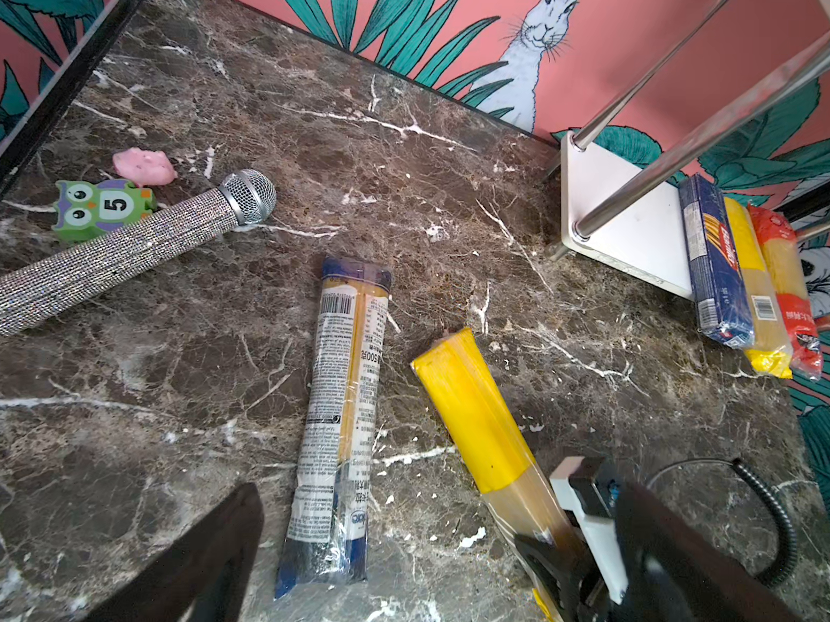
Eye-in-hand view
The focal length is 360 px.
The blue-ended bag at pixel (x=343, y=408): which way does the owl toy have to move to get there, right or left?
Answer: right
I need the glittery microphone at the blue-ended bag at pixel (x=343, y=408). Do I move it left or right in the picture?
Answer: right
Vertically in the frame, which direction is the blue-ended bag at pixel (x=343, y=408) from the glittery microphone: down or up?
Answer: down
To land on the owl toy, should the blue-ended bag at pixel (x=343, y=408) move up or down on screen?
Answer: up
Would the fingertips undershoot the level of the glittery microphone were the gripper moved 50 cm forward along its axis? Reply YES or NO.
Answer: NO
